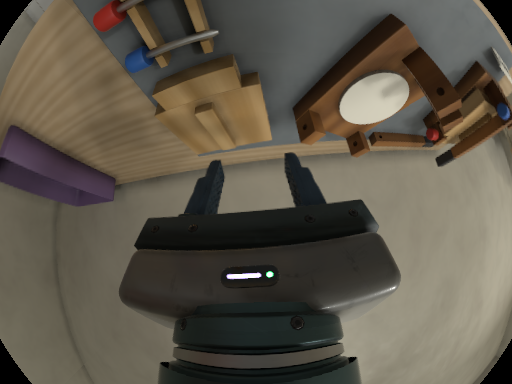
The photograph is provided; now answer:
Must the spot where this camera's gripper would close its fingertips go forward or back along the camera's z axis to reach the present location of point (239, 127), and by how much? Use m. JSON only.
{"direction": "forward", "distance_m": 0.084}

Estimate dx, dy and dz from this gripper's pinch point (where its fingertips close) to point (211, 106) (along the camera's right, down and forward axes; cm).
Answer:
(-4.9, -7.4, 2.2)

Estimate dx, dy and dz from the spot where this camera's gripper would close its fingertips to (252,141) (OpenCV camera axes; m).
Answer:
(-0.004, -0.060, 0.127)

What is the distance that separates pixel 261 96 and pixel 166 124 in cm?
13.3

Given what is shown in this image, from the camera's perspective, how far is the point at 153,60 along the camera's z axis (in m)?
0.12

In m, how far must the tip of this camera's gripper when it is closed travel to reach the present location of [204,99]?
0.10

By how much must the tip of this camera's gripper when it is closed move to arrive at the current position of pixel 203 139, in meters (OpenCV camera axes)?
(-0.081, -0.059, 0.103)

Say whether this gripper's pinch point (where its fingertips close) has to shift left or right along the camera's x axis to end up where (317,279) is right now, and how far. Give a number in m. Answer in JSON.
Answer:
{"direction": "right", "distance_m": 0.022}

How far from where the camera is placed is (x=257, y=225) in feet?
0.23

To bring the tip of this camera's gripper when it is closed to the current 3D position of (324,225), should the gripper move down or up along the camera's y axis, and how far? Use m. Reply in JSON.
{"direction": "down", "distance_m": 0.038}

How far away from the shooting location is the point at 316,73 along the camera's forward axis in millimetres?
179

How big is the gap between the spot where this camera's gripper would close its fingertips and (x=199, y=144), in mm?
157

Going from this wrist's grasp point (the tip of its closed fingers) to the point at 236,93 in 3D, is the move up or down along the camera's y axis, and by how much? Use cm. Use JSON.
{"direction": "up", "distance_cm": 8.7}

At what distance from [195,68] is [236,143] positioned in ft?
0.49

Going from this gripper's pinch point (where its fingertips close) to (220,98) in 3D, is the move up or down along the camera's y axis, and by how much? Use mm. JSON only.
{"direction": "up", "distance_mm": 84}

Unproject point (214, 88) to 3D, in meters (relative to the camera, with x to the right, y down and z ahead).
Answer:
(-0.045, -0.112, 0.167)

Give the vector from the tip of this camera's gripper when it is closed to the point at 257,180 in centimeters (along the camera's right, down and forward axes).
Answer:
(0.6, -0.4, 27.9)

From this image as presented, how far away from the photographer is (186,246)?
0.215 ft

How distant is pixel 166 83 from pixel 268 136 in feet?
0.57

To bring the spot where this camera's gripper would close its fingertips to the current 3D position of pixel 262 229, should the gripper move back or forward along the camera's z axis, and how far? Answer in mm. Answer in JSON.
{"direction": "back", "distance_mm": 92}
